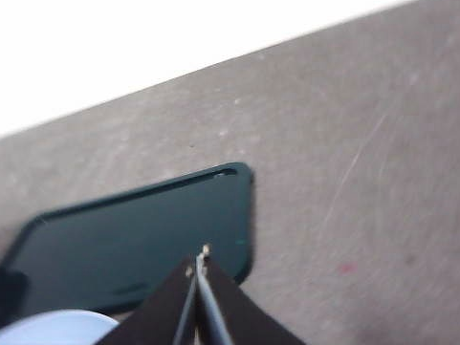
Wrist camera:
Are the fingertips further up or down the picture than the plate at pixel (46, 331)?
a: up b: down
a
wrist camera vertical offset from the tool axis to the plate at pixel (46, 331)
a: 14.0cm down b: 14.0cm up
a
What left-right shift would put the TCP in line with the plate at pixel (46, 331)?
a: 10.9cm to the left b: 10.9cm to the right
a
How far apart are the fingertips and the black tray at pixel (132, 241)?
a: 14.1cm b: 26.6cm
b
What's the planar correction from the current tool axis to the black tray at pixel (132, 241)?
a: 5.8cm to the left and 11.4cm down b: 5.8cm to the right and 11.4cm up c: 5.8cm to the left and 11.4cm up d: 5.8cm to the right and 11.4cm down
a
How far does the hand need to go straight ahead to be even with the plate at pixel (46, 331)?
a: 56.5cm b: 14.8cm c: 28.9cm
b
